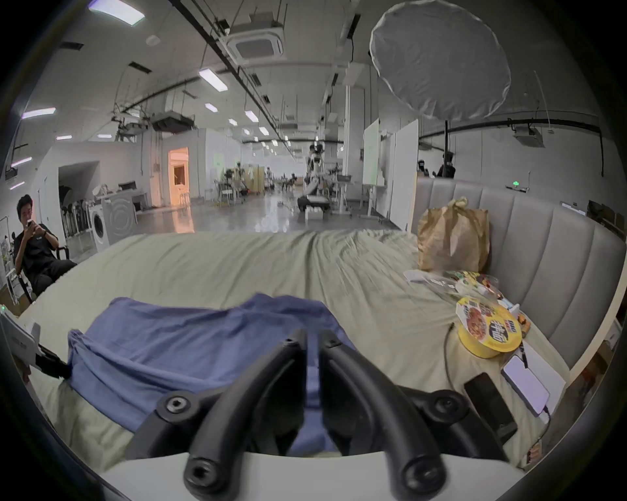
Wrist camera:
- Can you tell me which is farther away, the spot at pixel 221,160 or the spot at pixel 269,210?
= spot at pixel 221,160
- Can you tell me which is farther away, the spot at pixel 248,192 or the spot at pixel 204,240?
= spot at pixel 248,192
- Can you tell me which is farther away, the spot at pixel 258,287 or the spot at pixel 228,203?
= spot at pixel 228,203
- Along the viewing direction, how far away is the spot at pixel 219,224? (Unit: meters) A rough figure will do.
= 3.3
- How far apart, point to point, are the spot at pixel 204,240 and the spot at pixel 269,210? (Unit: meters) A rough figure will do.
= 3.8
